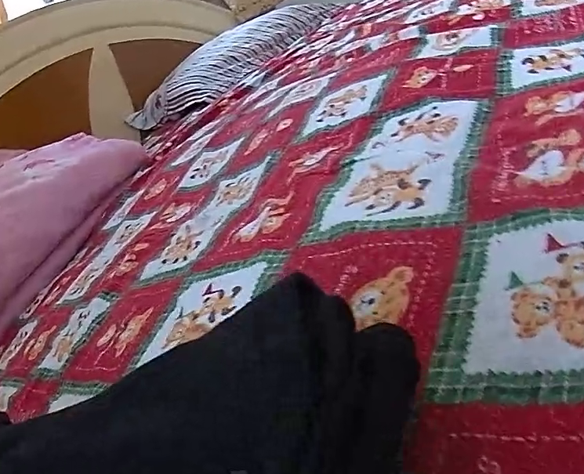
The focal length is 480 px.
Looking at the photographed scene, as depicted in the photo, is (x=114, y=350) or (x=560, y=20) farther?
(x=560, y=20)

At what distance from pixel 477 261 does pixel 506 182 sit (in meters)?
0.058

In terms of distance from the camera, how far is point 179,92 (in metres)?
1.111

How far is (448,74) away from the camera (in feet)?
1.190

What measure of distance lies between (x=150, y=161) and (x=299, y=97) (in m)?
0.384

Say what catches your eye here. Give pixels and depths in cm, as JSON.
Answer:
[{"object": "striped pillow", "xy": [230, 56], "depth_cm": 114.4}]

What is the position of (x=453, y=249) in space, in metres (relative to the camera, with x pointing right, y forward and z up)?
(0.068, 0.196, -0.004)

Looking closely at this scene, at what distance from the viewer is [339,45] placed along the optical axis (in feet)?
2.452

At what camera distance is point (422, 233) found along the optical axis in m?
0.217

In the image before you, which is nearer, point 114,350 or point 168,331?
point 168,331

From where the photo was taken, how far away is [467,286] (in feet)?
0.570

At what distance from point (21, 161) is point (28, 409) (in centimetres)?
58.0

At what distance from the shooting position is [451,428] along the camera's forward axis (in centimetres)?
12.9

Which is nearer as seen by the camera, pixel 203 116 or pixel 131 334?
pixel 131 334

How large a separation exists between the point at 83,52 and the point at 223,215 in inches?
42.77

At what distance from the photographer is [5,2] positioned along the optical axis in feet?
3.569

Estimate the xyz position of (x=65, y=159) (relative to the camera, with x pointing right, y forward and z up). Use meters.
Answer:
(-0.377, 0.748, 0.149)

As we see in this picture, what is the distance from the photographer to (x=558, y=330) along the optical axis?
0.443 ft
